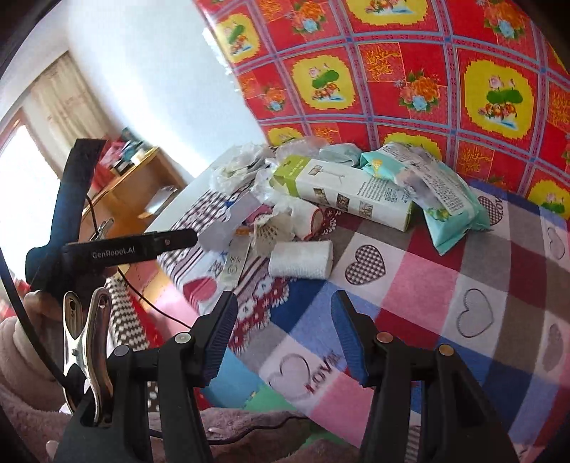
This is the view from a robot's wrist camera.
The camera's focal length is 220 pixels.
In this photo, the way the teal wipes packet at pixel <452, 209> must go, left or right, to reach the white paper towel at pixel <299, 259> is left.
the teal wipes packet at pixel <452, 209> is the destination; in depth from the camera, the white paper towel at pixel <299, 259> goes closer
